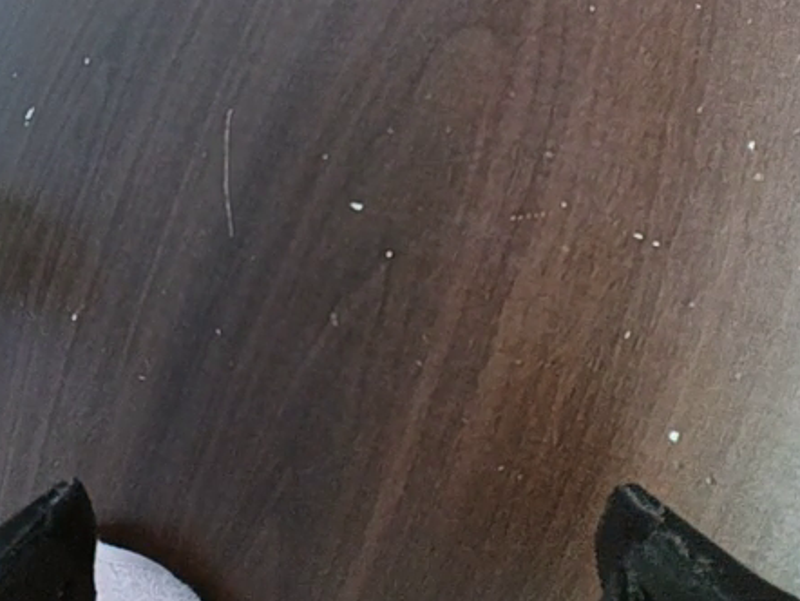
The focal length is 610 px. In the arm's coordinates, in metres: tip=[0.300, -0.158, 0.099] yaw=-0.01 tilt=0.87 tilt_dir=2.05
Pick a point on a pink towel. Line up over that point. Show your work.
Pink towel: at (140, 594)
Where the gripper would land: (488, 475)
Gap right in the picture ≈ -0.123 m
Gap up in the picture ≈ -0.056 m
Picture right, in the arm's axes = (cos(yaw), sin(yaw)) = (cos(-0.01), sin(-0.01)) = (1.000, -0.010)
Picture up, in the arm's axes = (-sin(yaw), cos(yaw)) = (0.010, 1.000)
Move = gap right × picture right + gap up × picture up = -0.123 × (1.000, -0.010) + (-0.056) × (0.010, 1.000) = (-0.124, -0.055) m
Target = tip + move = (0.300, -0.158) + (-0.124, -0.055) = (0.176, -0.213) m
Length of the move = √((-0.124)² + (-0.055)²) = 0.136 m
Lined up already (within 0.02 m)? 0.136 ≥ 0.02, so no
